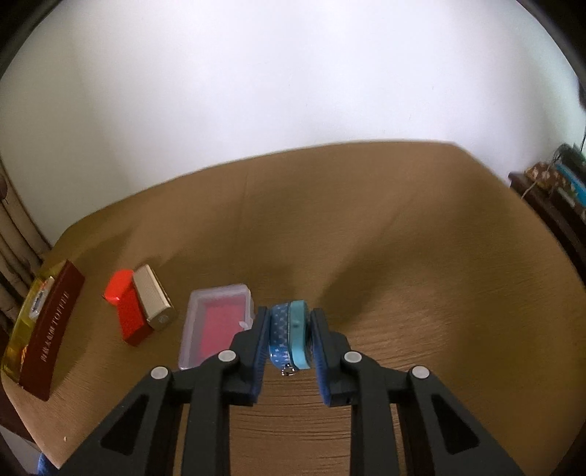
[request] Is it more than 23 centimeters from the camera to the spot at pixel 416,154?
a) Yes
b) No
[reply] a) Yes
[request] camera to the spot at pixel 296,419 distance pls
a) 11 centimeters
b) 6 centimeters
c) 21 centimeters
d) 4 centimeters
[reply] a) 11 centimeters
[request] distance camera the spot at pixel 241,402
a) 6 centimeters
b) 9 centimeters
c) 4 centimeters
[reply] a) 6 centimeters
[request] how far between the spot at pixel 416,154 and the spot at pixel 202,240
a) 38 centimeters
b) 24 centimeters
c) 10 centimeters
d) 16 centimeters
[reply] a) 38 centimeters
